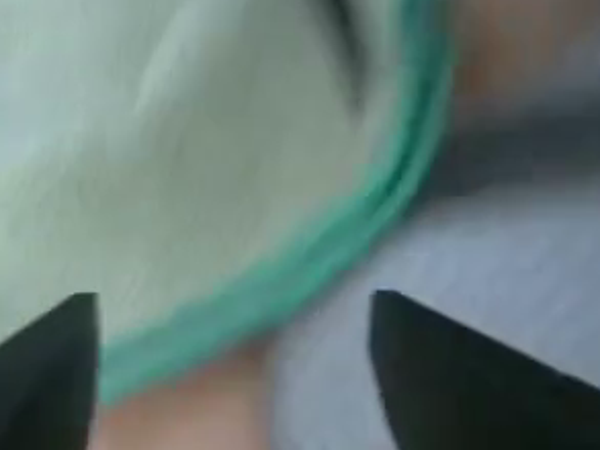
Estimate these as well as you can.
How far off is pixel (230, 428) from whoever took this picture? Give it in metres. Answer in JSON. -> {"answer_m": 0.170}
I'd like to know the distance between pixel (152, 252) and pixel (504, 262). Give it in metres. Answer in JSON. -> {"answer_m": 0.091}
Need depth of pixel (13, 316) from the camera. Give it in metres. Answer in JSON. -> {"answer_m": 0.190}
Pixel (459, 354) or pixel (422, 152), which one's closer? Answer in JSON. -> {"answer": "pixel (459, 354)"}
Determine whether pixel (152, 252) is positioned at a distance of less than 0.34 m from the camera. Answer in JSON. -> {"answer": true}
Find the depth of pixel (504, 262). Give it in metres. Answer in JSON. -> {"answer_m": 0.168}
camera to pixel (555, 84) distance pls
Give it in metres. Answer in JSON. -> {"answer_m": 0.177}
